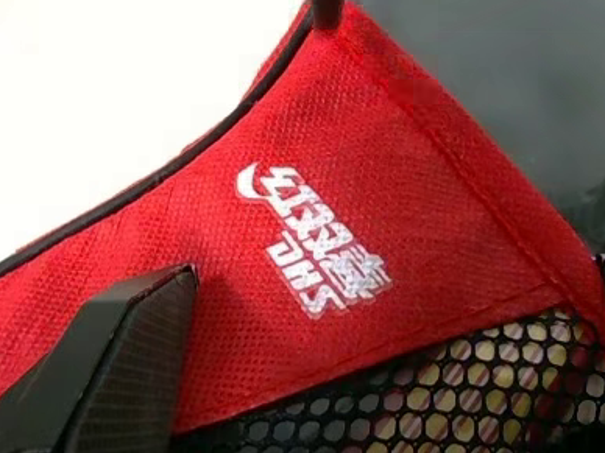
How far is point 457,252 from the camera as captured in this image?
0.338ft

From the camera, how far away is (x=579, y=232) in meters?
0.107

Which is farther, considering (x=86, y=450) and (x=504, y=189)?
(x=504, y=189)

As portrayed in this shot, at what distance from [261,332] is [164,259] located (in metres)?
0.022

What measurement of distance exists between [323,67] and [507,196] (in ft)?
0.144

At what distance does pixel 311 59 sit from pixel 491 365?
0.222ft

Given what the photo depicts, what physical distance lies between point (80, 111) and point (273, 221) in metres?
0.068

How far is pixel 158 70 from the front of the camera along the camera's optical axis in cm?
14.8

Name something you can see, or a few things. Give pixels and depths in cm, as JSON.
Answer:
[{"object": "soft black fabric case", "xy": [354, 260], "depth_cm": 10.6}]

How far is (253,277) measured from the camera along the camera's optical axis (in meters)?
0.104

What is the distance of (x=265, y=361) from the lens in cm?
9.7

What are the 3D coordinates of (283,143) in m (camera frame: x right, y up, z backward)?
(-0.004, 0.015, -0.116)

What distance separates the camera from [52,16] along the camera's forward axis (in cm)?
16.8

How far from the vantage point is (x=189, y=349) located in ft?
0.329

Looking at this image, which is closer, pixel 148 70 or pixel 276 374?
pixel 276 374

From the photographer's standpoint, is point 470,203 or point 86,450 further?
point 470,203

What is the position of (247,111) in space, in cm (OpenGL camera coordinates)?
(-1.1, 2.4, -12.7)

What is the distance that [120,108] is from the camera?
14.6 centimetres
